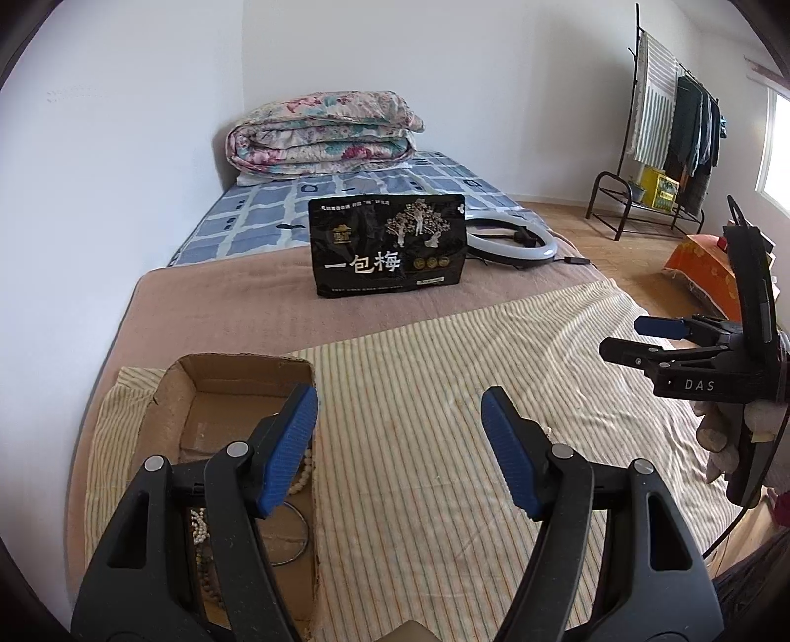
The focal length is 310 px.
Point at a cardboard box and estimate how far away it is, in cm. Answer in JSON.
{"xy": [210, 402], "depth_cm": 29.0}
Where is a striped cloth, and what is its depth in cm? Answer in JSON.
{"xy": [420, 531], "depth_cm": 21.5}
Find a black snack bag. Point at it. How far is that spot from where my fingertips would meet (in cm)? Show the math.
Where the fingertips would meet: at (395, 390), depth ~ 13.1 cm
Black snack bag: at (371, 244), depth ~ 43.5 cm
Forward = object depth - fingertip depth = 43.5 - 13.1 = 30.4 cm
Right of the fingertips ~ -3.6 cm
Down from the fingertips ~ -13.2 cm
Straight-line distance = sqrt(forward**2 + right**2 + down**2) = sqrt(30.4**2 + (-3.6)**2 + (-13.2)**2) = 33.3 cm
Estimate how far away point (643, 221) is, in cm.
186.7
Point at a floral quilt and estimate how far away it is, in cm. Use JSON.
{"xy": [330, 132], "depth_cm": 95.0}
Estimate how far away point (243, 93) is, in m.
1.07
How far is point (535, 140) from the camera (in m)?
1.55
